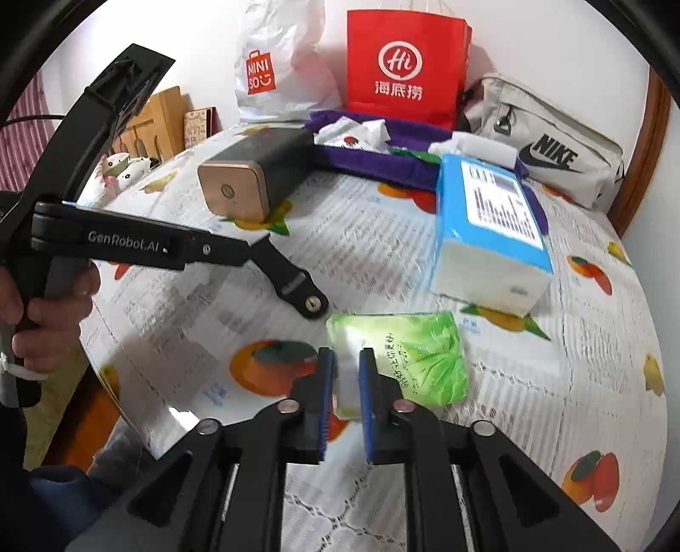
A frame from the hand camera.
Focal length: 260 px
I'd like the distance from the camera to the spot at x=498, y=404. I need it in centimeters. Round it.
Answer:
Approx. 13 centimeters
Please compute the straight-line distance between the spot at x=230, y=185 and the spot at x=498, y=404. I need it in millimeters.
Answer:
Approx. 282 millimeters
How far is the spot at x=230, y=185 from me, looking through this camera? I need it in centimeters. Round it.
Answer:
Approx. 22 centimeters
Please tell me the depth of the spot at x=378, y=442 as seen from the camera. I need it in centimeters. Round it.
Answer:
Approx. 7 centimeters
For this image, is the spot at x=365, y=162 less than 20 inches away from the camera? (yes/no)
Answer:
Yes
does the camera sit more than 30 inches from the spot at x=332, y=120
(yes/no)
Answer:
No
